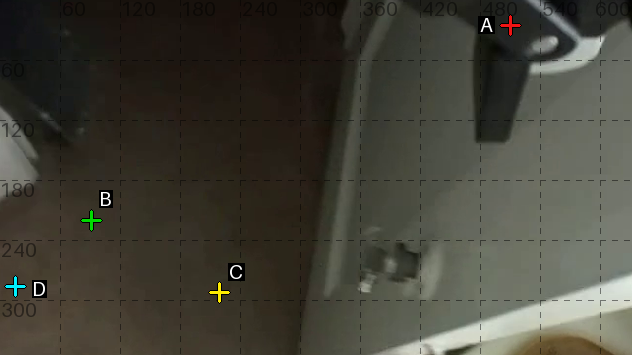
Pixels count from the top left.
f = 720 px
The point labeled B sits 1.56 metres from the camera.
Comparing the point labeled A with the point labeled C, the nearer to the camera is the point labeled A.
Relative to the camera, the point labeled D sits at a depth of 1.50 metres.
